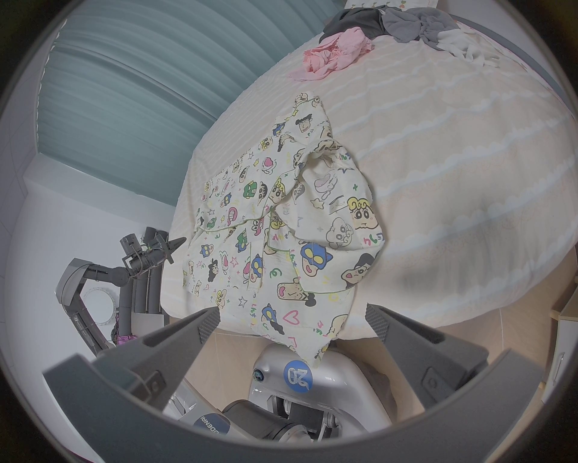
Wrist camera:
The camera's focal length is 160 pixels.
How far away from the viewer does the spot at pixel column 366, row 177 sit?
7.9 inches
Using depth, how far is the spot at pixel column 219, row 183 from the spot at pixel column 196, row 308?
16.7 inches
Given the spot at pixel column 176, row 140 and the spot at pixel column 312, row 306, return the one farther from the camera.
The spot at pixel column 176, row 140
